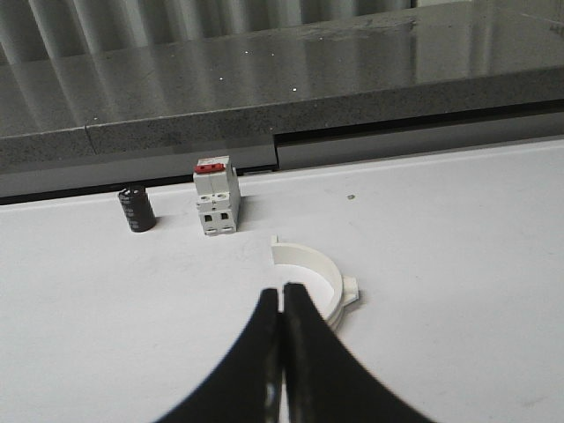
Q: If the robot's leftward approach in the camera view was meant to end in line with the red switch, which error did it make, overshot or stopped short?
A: stopped short
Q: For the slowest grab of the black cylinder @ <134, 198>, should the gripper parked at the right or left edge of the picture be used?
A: right
